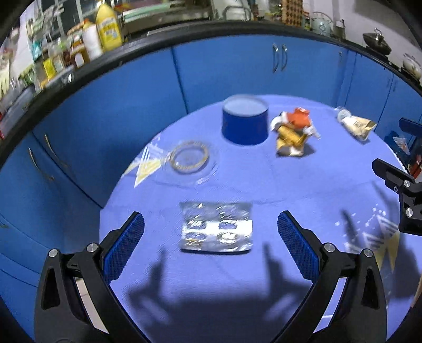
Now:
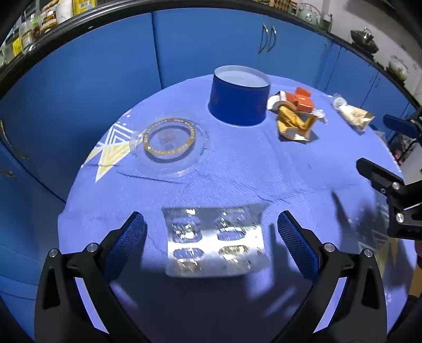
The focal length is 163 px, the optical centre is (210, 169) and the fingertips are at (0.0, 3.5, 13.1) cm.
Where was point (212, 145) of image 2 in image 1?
[221, 161]
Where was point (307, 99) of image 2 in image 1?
[304, 117]
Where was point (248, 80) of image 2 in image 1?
[250, 107]
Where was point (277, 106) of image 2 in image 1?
[278, 126]
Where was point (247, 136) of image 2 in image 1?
[249, 154]
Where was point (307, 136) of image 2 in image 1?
[302, 150]
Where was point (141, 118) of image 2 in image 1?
[168, 140]
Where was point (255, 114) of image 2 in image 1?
[257, 135]
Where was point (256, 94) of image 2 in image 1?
[256, 119]
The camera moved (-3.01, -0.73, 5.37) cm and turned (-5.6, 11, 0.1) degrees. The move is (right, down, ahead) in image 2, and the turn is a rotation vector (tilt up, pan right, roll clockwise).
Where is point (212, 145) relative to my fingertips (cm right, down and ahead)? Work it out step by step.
Same point in image 1: (221, 161)
Lens distortion: small
Corrected for the turn = (221, 161) rotated by (5.6, -11, -0.1) degrees = (189, 145)
Disparity in x = 189 - 212 = -23 px
Pixels from centre = 189 - 210 = -21 px
Depth = (focal length · move right - pixels from centre · move ahead) / disparity = (163 · (-3.01) - (-21) · 5.37) / (-23) = (-490.63 - (-112.77)) / (-23) = -377.86 / (-23) = 16.4 cm
Right of the camera = (x - centre x) · depth / focal length = (212 - 210) · 16.4 / 163 = 0.2 cm
Down from the camera = (y - centre y) · depth / focal length = (145 - 169) · 16.4 / 163 = -2.4 cm
Offset = (right, down, depth) - fingertips = (0.2, -2.4, 16.4) - (0.0, 3.5, 13.1) = (0.2, -5.9, 3.3) cm
Is that point where the fingertips would close? no
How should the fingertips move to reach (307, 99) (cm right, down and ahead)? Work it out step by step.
Same point in image 1: (304, 117)
Lens distortion: too large to triangulate
Estimated depth ≈ 19.1 cm
Right of the camera ≈ 14.2 cm
Down from the camera ≈ -10.3 cm
Offset = (right, down, depth) - fingertips = (14.2, -10.3, 19.1) - (0.0, 3.5, 13.1) = (14.2, -13.8, 6.0) cm
Is that point where the fingertips would close? no
